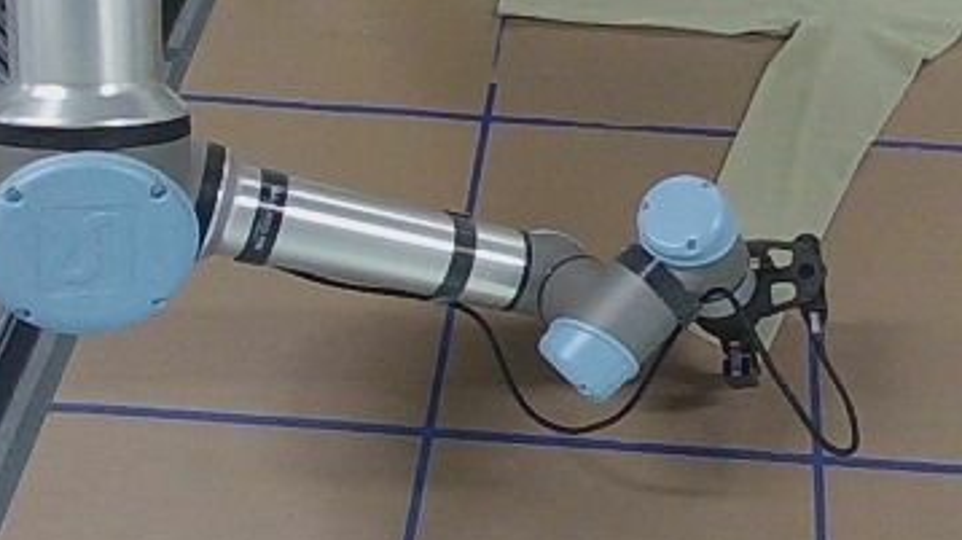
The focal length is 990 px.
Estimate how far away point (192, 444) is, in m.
1.013
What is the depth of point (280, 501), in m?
0.983
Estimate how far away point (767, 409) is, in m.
1.037
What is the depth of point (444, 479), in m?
0.996
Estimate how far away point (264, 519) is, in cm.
97.4
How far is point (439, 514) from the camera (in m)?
0.977
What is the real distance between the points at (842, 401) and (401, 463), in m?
0.458
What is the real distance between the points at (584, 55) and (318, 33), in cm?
36.2
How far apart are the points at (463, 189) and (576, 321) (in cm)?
43.9
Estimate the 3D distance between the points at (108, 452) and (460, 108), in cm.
54.4
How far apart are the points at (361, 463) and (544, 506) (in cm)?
19.1
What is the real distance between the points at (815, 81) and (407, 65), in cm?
53.3
